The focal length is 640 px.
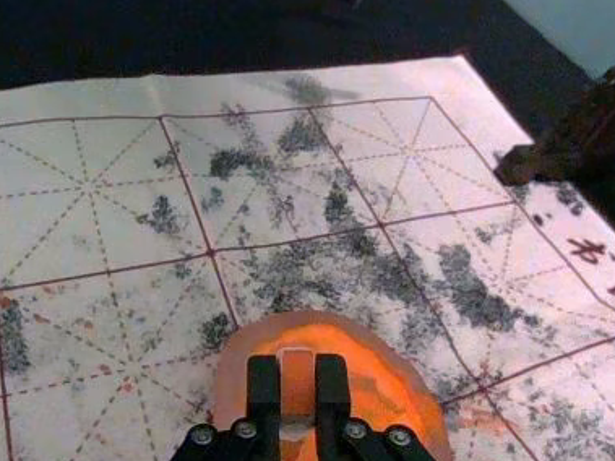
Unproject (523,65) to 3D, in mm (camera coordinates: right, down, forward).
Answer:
(171, -132, 509)

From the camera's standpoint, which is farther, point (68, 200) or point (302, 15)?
point (302, 15)

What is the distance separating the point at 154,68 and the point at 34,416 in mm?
229

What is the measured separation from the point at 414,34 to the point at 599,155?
175mm

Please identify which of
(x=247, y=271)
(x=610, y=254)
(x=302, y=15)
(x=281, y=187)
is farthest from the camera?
(x=302, y=15)

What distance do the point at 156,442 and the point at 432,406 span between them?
0.364 ft

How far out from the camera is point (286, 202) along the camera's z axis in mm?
349

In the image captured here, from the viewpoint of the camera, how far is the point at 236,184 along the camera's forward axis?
13.66 inches

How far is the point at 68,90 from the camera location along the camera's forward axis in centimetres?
35.9

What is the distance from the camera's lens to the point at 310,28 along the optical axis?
47.0 centimetres

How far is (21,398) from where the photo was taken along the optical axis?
0.245 meters

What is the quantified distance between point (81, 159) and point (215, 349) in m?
0.126

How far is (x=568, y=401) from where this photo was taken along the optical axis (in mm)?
303

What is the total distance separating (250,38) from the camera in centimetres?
44.2

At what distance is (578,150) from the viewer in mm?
401

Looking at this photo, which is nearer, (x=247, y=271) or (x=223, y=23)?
(x=247, y=271)

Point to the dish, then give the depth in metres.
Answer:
[234,382], 0.258 metres

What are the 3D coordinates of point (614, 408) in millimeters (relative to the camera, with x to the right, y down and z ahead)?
(138, 80, 306)
